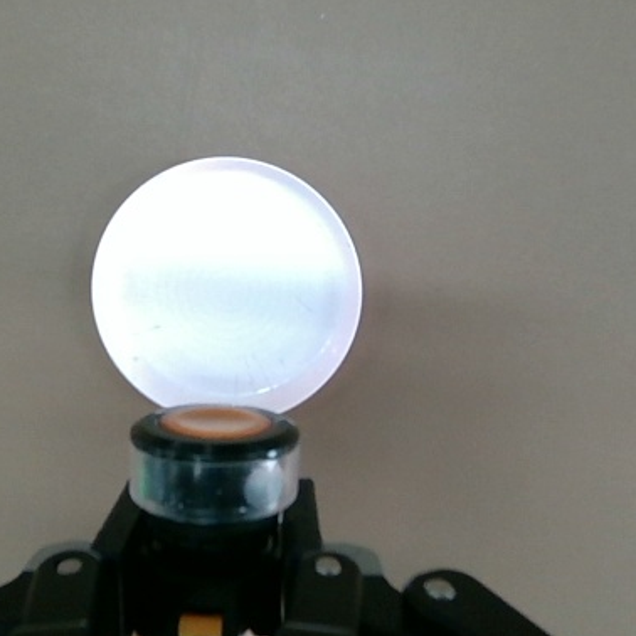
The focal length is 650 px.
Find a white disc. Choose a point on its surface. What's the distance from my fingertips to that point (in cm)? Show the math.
Where the fingertips would meet: at (222, 519), depth ≈ 16.4 cm
White disc: at (229, 275), depth ≈ 45.8 cm
Ahead = object depth − fingertip depth = 45.8 − 16.4 = 29.4 cm
Right of the fingertips ≈ -1.4 cm
Down from the fingertips ≈ -6.5 cm
Total distance = √(ahead² + right² + down²) = √(29.4² + (-1.4)² + (-6.5)²) = 30.1 cm
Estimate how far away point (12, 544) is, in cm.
49.9
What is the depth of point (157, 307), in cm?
46.3
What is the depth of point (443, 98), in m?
0.441
